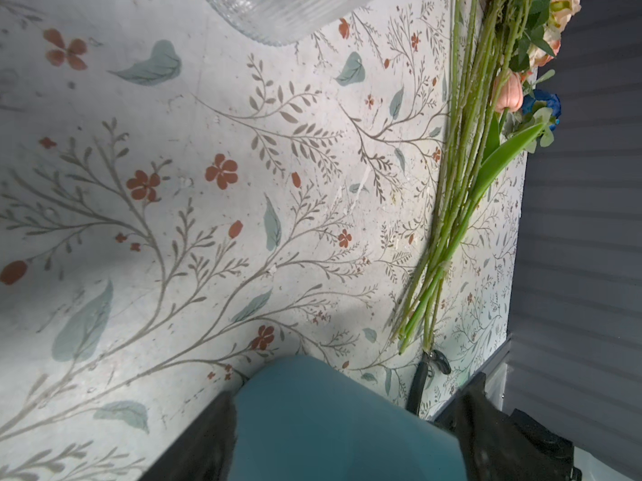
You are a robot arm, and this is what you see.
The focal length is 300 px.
### Give me the depth of point (166, 338). Round it.
Approximately 15cm

### How much distance separates the camera from point (276, 99)? Round it.
Approximately 18cm

### depth of point (197, 124)
Round it.
Approximately 15cm

### What's the distance between point (49, 200) and point (276, 99)? Round it.
Approximately 11cm

### In three-dimensional space, how far apart are point (197, 124) and point (208, 461)? Round it.
Approximately 13cm

### What's the depth to point (350, 153)? Round it.
Approximately 23cm

### Which is the more faraway one, point (101, 189) or point (208, 461)?
Point (101, 189)

### Need depth of point (49, 200) from the camera. Round it.
Approximately 12cm

